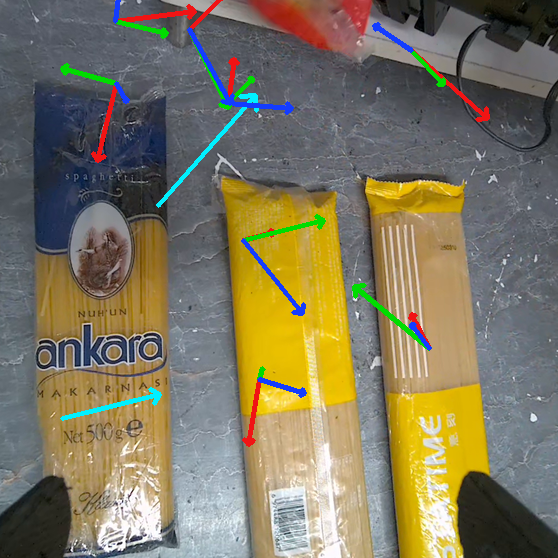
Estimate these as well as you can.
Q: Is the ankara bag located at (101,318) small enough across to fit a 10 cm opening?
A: yes
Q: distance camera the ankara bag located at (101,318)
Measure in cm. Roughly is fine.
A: Relative to the camera, the ankara bag located at (101,318) sits at a depth of 24 cm.
